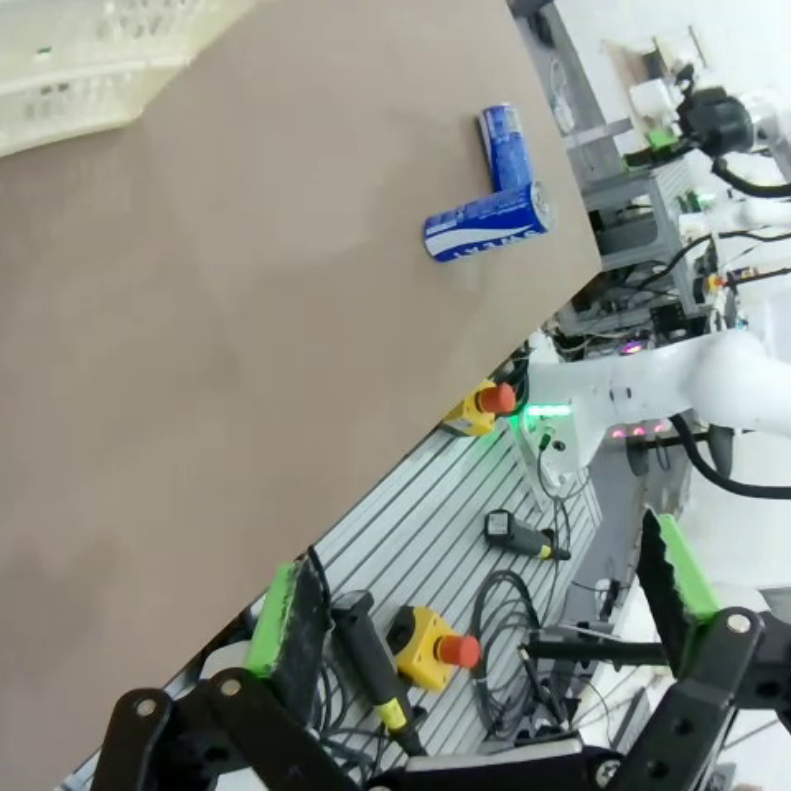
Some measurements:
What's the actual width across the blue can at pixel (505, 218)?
48 millimeters

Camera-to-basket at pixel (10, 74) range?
196 millimeters

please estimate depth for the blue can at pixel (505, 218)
555 millimeters

